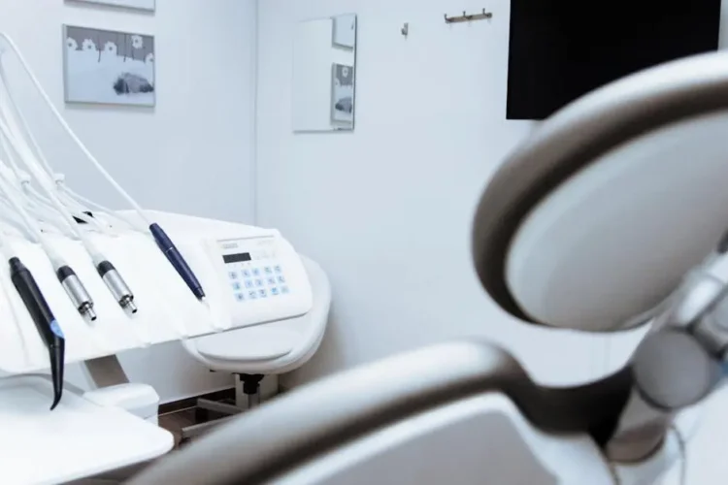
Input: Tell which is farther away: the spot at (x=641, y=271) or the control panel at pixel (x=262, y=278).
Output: control panel at pixel (x=262, y=278)
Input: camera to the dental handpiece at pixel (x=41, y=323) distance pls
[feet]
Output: 4.7
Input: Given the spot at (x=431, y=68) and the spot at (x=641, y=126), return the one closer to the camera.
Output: spot at (x=641, y=126)
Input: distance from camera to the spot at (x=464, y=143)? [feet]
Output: 7.7
